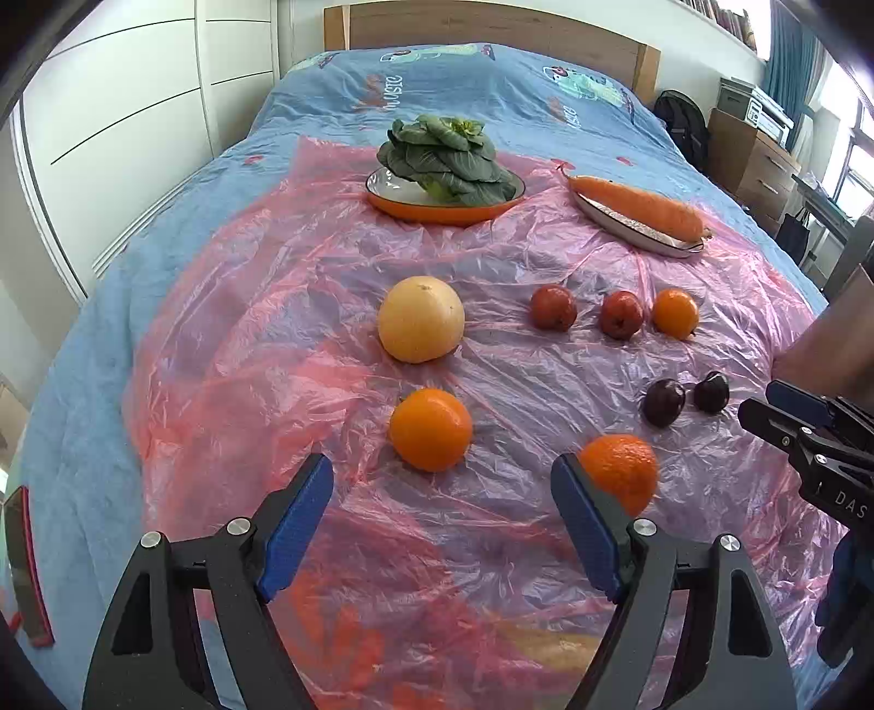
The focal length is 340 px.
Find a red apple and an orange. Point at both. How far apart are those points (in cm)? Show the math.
Red apple: pixel (620, 319), depth ~ 20.5 cm
Orange: pixel (429, 427), depth ~ 14.4 cm
Gap across the image ~ 14.2 cm
Depth gap = 20.5 - 14.4 = 6.1 cm
Distance = sqrt(gap across the image**2 + depth gap**2) = sqrt(14.2**2 + 6.1**2) = 15.5 cm
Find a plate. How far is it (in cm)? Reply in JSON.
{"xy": [644, 237], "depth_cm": 28.1}
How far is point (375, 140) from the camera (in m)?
0.481
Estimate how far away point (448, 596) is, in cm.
11.6
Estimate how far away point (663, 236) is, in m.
0.302
